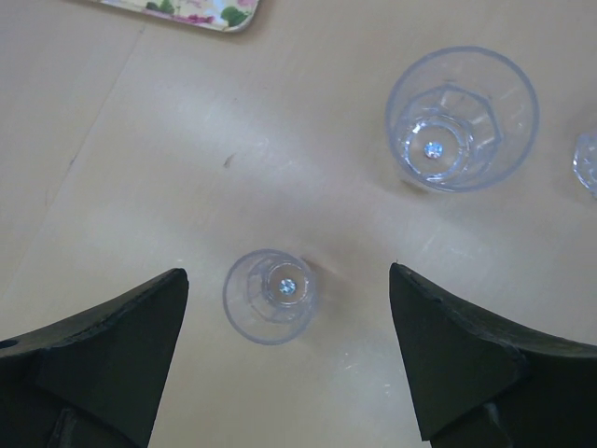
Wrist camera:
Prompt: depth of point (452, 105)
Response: 29.3 cm.

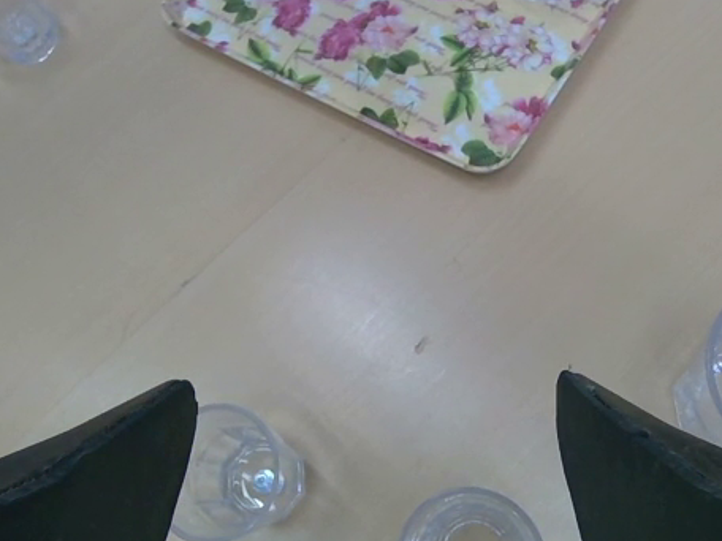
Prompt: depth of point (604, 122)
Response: 39.2 cm.

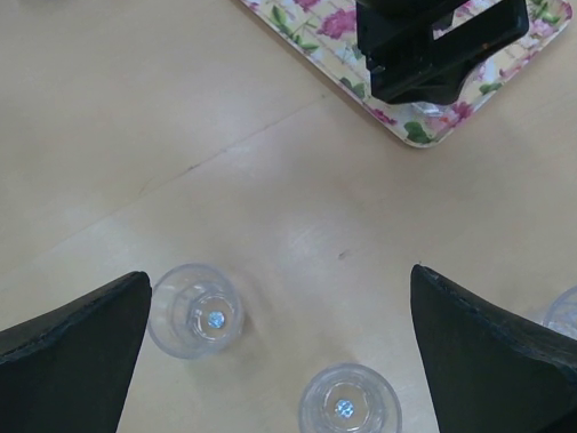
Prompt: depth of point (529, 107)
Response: 40.2 cm.

